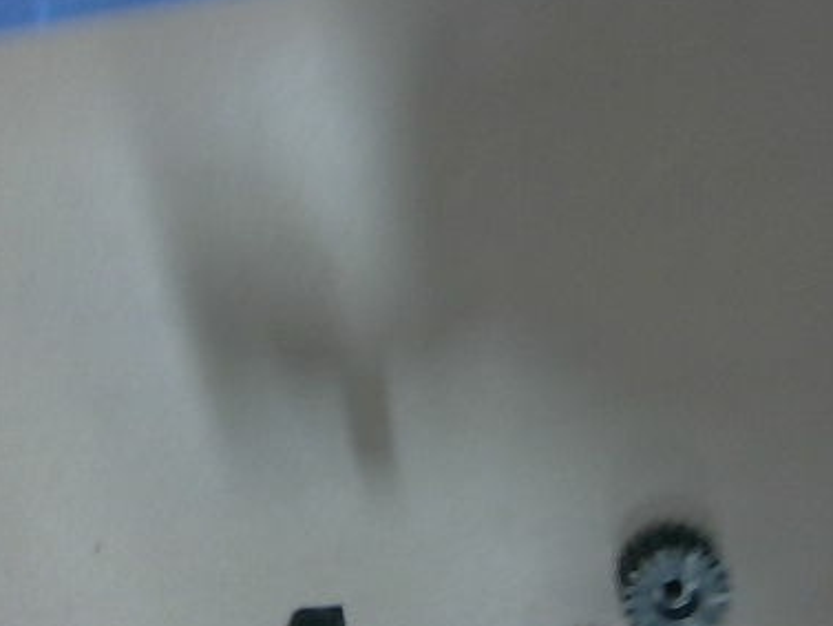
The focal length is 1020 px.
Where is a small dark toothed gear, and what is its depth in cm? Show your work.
Location: (672, 574)
Endpoints: (623, 607), (720, 559)
Apparent size = sqrt((720 - 623)^2 + (607 - 559)^2) = 108 px
True size ≈ 2.1 cm
Depth = focal length * true size / apparent size = 1020 * 2.1 / 108 = 19.8 cm
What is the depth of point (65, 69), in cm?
17.9
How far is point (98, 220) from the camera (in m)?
0.186
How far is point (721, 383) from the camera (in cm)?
20.1
